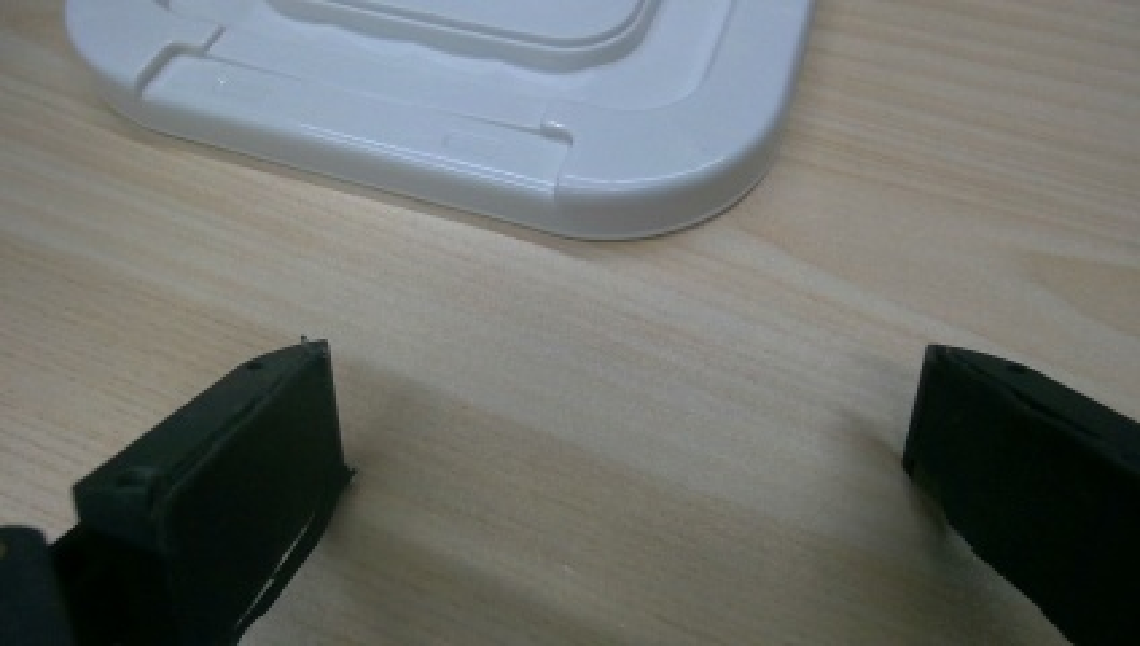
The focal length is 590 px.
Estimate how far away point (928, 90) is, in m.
0.136
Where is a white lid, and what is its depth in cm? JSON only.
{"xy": [576, 117], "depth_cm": 11.6}
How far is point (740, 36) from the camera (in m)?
0.128
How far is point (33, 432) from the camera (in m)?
0.101
